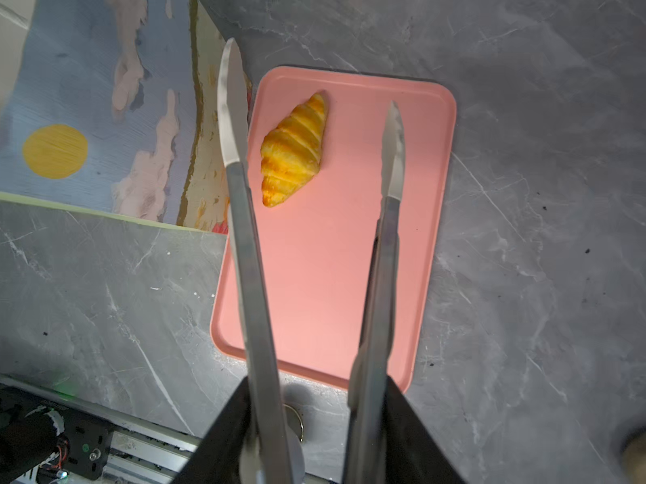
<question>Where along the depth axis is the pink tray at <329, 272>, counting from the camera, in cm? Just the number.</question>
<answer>36.2</answer>
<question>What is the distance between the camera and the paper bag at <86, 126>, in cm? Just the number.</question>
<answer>16.0</answer>
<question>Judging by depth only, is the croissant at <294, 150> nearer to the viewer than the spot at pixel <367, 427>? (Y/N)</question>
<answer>N</answer>
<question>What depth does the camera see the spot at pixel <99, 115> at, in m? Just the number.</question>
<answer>0.167</answer>
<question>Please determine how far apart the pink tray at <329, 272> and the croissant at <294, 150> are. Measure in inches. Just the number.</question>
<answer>6.0</answer>
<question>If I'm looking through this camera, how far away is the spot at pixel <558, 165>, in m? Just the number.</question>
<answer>0.340</answer>
